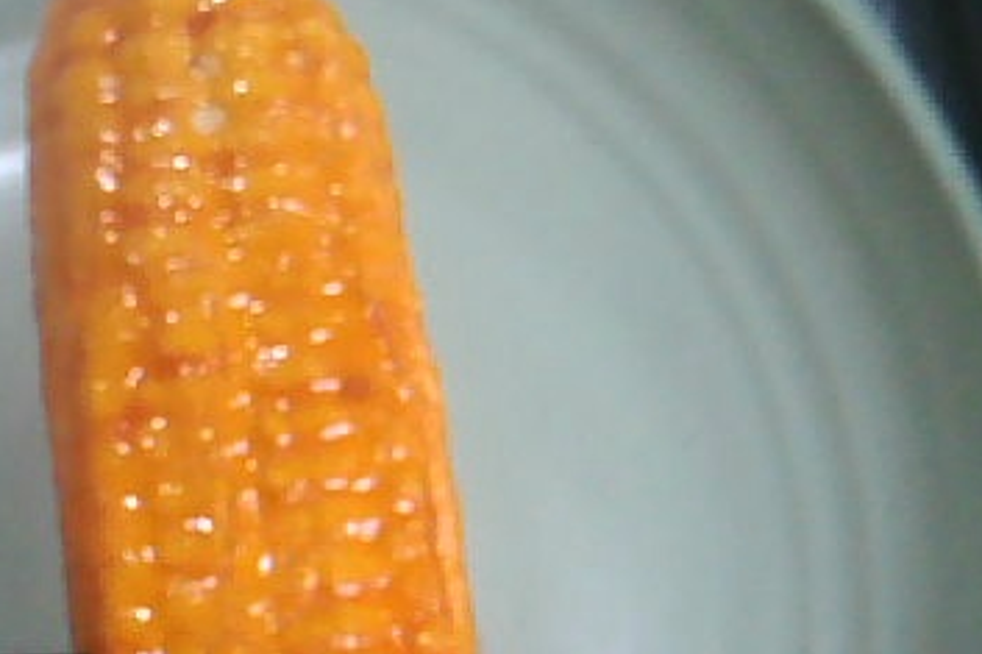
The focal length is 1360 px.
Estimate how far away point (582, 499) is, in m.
0.171
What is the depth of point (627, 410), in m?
0.173
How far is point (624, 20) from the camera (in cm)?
17.1
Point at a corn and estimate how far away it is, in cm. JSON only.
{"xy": [268, 594], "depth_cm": 10.6}
